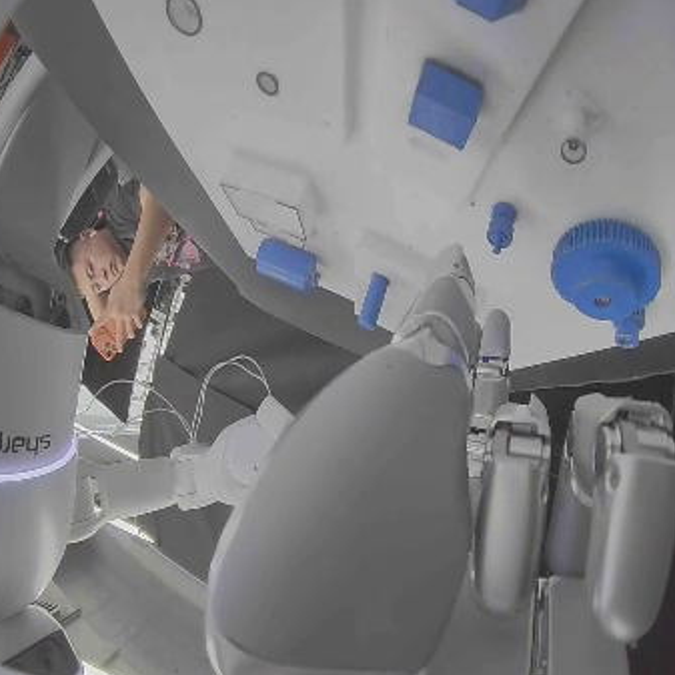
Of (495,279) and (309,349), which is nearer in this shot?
(495,279)

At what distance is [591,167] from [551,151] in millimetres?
18

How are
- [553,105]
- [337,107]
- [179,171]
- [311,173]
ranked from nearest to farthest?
[553,105] → [337,107] → [311,173] → [179,171]

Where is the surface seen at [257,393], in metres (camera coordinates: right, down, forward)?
(-0.415, 0.221, 1.372)

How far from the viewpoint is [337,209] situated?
0.650 feet

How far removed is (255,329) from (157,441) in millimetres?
711

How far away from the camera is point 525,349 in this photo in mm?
222

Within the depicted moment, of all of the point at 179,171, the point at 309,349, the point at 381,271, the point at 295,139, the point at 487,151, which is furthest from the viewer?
the point at 309,349

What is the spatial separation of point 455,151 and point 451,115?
0.033m

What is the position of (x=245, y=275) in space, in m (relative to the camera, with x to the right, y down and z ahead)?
(-0.190, -0.103, 0.549)

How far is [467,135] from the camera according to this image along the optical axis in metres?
0.076

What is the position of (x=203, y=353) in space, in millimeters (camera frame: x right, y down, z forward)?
(-764, 56, 1475)

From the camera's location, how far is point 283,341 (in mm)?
1335

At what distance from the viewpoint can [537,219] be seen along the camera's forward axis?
0.109 meters

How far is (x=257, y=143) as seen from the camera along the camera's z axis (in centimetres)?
16.5

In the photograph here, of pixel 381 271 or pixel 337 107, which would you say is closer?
pixel 337 107

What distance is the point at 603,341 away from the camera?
141 mm

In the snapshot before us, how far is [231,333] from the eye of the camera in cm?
143.1

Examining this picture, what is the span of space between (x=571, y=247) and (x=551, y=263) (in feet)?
0.060

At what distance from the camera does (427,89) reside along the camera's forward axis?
2.97 inches

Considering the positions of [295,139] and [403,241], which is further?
[403,241]

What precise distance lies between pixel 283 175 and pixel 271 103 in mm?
56

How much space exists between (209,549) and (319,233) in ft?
4.585
